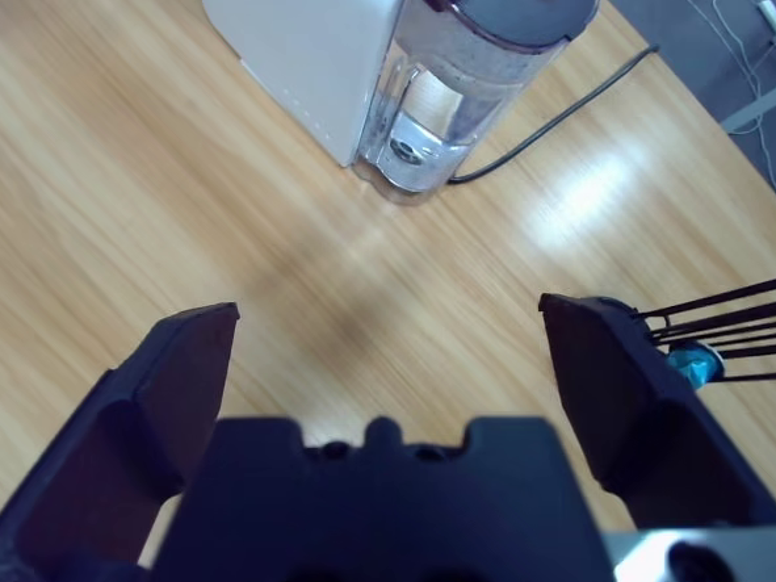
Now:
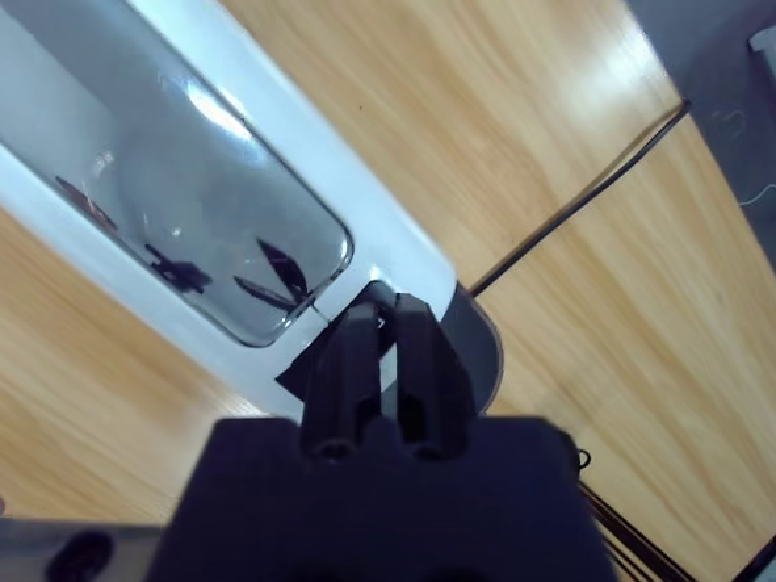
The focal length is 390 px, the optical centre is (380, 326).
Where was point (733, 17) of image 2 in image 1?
hidden
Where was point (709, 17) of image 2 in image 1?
hidden
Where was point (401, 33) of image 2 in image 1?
out of view
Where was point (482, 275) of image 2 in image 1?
[519, 139]
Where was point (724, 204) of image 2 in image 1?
[709, 125]
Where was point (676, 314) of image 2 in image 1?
[703, 209]
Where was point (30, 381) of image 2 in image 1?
[52, 161]
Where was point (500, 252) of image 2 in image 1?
[535, 124]
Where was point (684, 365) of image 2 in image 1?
[727, 261]
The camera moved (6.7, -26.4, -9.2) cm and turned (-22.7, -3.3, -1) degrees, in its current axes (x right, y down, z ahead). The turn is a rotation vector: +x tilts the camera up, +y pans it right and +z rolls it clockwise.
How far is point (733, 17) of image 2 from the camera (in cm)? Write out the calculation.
Match in image 1: hidden, so can't triangulate
Depth by eye ≈ 113.7 cm
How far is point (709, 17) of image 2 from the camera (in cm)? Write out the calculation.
Match in image 1: hidden, so can't triangulate
Depth by eye ≈ 112.4 cm
